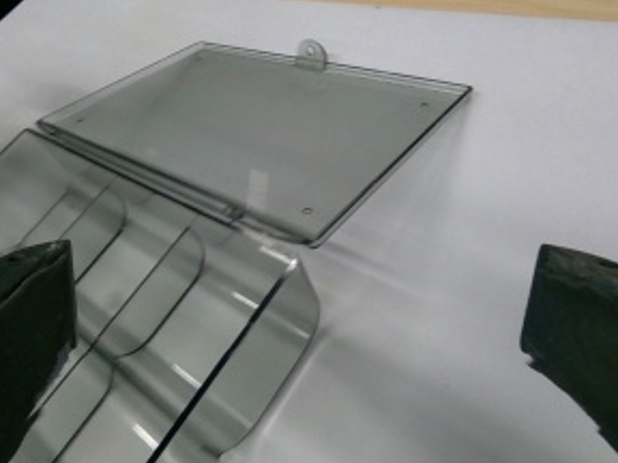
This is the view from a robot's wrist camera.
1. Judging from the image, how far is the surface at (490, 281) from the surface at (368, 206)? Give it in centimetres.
5.6 cm.
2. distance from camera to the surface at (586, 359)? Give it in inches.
3.1 in.
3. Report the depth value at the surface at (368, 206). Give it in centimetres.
20.2 cm.
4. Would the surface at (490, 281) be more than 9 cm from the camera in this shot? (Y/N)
Y.
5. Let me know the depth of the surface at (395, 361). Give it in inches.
6.5 in.
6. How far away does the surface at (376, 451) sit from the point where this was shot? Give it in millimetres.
150 mm.
